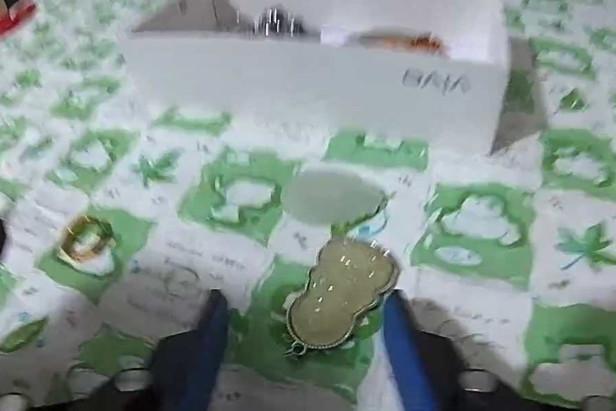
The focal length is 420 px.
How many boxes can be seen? One
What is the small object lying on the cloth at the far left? A gold-coloured ring
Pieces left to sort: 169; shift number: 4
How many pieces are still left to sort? 169 pieces
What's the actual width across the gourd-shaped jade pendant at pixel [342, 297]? 2.3 cm
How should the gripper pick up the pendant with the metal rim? Gently, by its sides
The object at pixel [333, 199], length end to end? 4.0 cm
